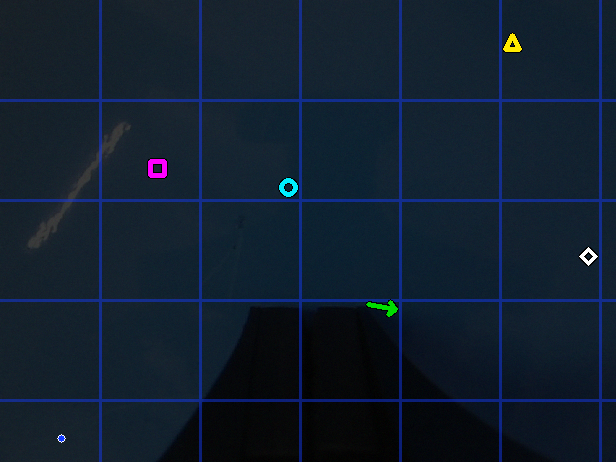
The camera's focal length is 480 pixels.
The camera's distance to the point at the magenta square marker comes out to 12.2 cm.
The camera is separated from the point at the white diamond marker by 11.3 cm.
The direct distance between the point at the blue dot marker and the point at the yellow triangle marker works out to 15.3 cm.
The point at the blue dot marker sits 12.8 cm from the camera.
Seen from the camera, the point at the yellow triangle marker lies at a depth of 11.1 cm.
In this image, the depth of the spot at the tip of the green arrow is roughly 11.8 cm.
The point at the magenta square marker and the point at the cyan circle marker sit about 3.4 cm from each other.
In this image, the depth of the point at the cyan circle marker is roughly 11.9 cm.
